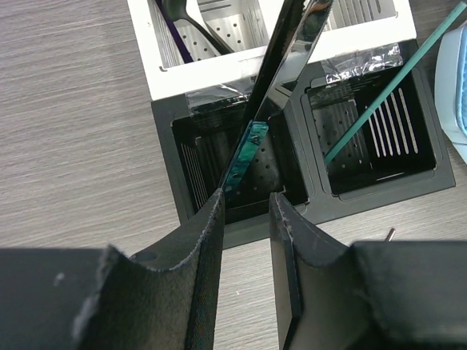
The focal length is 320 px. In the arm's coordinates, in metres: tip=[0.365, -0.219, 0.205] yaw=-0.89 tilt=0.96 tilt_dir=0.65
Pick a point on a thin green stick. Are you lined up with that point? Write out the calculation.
Thin green stick: pixel (437, 33)
Spot straight below the gripper: (244, 191)
Error right in the picture ≈ 0.119 m
Error up in the picture ≈ 0.099 m
Picture right, in the arm's axes = (cos(yaw), sin(yaw)) = (cos(-0.89), sin(-0.89)) = (0.629, -0.777)
Picture up, in the arm's axes = (-sin(yaw), cos(yaw)) = (0.777, 0.629)
Move = error right × picture right + error up × picture up = 0.119 × (0.629, -0.777) + 0.099 × (0.777, 0.629) = (0.152, -0.030) m
New position = tip + move = (0.365, -0.219) + (0.152, -0.030) = (0.517, -0.249) m
Length of the move = √(0.152² + (-0.030)²) = 0.155 m
Lined up (within 0.02 m)? 0.155 ≥ 0.02, so no
